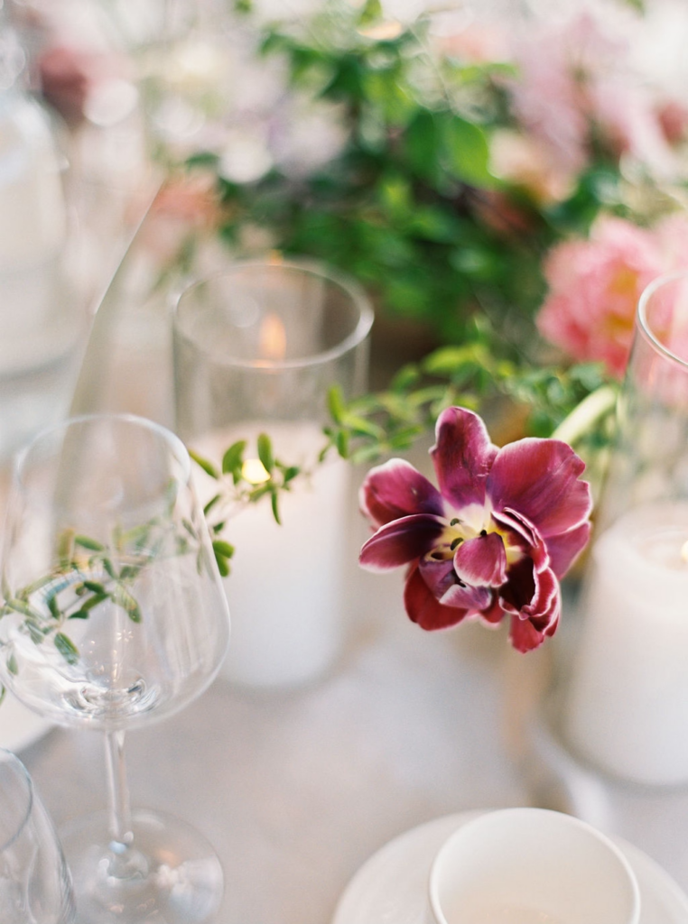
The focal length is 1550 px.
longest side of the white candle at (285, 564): 121 millimeters.
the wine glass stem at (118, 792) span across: 8 millimeters.
